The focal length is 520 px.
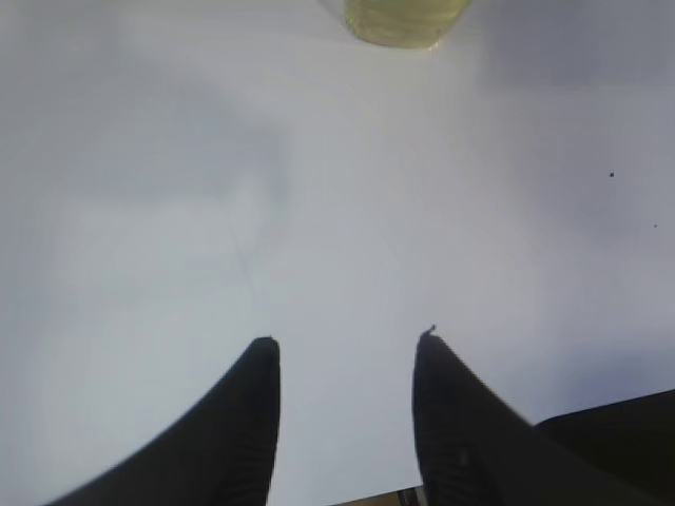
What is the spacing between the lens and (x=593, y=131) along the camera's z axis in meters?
0.303

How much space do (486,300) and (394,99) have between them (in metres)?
0.133

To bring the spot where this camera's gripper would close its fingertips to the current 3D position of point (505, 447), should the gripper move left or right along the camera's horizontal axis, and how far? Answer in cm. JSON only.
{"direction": "right", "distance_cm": 2.2}

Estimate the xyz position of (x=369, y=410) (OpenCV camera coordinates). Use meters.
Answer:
(0.020, 0.109, 0.325)

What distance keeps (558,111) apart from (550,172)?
35mm

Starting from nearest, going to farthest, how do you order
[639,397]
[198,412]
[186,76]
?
[198,412] → [186,76] → [639,397]

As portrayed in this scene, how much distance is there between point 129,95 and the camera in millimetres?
299

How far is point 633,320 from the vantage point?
0.318m

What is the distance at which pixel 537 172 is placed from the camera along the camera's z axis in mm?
306

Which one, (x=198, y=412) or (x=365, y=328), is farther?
(x=365, y=328)

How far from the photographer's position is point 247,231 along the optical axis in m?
0.309

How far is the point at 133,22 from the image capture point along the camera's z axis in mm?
294

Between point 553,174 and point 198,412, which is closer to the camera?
point 198,412

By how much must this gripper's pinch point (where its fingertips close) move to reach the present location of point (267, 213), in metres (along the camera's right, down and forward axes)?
(-0.044, -0.045, 0.188)

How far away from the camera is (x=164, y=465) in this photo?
70 mm

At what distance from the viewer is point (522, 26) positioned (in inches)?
11.64

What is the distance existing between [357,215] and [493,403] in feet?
0.738

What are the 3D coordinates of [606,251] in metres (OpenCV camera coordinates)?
(0.161, 0.009, 0.312)

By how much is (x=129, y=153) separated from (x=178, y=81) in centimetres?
5.1

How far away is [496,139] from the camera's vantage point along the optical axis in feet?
0.996

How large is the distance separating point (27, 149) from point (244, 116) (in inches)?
4.99

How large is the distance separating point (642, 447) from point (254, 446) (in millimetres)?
332

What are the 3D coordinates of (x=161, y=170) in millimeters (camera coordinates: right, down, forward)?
(-103, -39, 305)

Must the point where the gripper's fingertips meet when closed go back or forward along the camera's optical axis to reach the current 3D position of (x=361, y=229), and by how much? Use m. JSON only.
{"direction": "forward", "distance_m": 0.189}

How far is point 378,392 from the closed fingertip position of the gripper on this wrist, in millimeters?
214

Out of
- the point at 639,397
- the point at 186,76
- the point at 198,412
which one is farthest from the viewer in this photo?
the point at 639,397
